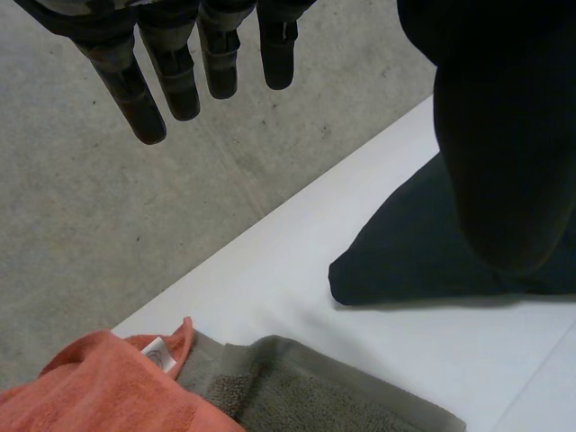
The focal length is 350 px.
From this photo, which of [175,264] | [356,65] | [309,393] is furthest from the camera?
[356,65]

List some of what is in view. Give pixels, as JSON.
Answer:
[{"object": "garment", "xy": [405, 261]}]

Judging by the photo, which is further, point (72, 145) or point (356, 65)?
point (356, 65)

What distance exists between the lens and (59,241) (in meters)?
0.55

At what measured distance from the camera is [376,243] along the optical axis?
29.1cm

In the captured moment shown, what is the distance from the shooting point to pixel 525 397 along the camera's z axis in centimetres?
17.8

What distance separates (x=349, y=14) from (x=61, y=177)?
636 millimetres

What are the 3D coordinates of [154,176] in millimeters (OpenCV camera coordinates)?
(-231, -72, 604)

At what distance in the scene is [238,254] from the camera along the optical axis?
582 millimetres

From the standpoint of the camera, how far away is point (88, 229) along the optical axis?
0.57 meters

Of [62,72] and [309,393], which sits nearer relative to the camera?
[309,393]

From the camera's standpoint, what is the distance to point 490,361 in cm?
20.3

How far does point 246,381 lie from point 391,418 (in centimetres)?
10.4

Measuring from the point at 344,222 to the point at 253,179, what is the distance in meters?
0.27

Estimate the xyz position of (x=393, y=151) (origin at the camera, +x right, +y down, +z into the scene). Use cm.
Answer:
(18.2, -11.7, 61.4)

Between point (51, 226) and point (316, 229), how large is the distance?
411 mm

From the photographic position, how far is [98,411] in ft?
0.93

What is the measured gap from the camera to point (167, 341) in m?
0.35
